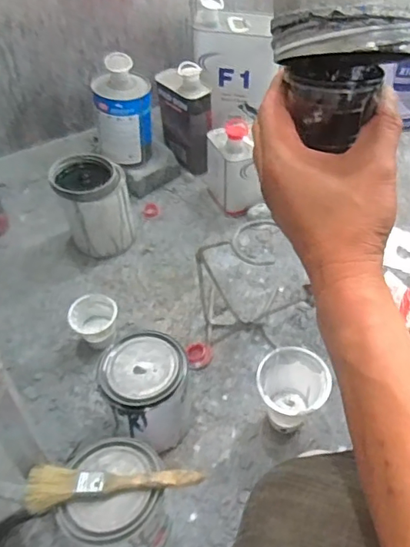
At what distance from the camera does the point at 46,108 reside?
3.541ft

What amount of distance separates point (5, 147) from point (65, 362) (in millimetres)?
502

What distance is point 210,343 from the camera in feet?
2.705

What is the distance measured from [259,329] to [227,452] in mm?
201

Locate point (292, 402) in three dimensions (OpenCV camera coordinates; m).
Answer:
(0.125, 0.179, 0.722)

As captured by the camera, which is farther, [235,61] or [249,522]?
[235,61]

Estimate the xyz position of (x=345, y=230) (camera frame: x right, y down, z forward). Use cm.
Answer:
(8.4, -2.6, 30.0)

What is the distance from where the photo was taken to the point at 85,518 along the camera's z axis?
540 millimetres

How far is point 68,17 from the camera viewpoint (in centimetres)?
98.6

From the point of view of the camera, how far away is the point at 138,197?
105.6 centimetres

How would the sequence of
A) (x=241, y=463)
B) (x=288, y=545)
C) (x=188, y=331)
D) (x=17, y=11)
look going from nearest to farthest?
(x=288, y=545)
(x=241, y=463)
(x=188, y=331)
(x=17, y=11)

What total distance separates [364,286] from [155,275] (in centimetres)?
65.3

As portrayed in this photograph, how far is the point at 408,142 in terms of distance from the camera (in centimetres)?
119.8

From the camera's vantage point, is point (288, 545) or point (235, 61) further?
point (235, 61)

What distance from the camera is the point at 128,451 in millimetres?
579

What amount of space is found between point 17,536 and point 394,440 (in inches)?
21.63

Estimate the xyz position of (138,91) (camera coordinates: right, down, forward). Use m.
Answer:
(-0.112, -0.323, 0.941)

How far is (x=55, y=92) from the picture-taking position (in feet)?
3.500

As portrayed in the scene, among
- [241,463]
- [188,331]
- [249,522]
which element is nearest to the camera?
[249,522]

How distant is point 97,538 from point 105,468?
6.6 cm

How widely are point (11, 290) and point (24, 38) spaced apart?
1.465 ft

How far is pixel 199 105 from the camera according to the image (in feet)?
3.177

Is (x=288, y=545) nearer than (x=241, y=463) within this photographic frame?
Yes
